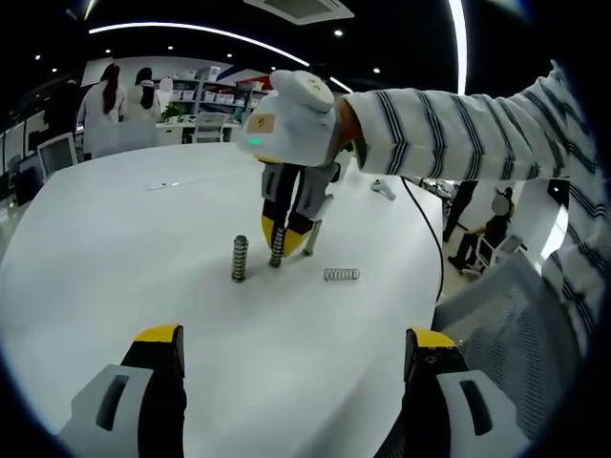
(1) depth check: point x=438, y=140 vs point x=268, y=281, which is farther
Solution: point x=268, y=281
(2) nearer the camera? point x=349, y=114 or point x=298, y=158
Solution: point x=298, y=158
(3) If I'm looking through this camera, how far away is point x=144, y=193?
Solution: 0.346m
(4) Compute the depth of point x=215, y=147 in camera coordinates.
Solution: 0.895m
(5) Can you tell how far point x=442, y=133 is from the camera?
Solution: 0.160m
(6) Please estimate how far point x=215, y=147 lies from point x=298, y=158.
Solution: 0.956m
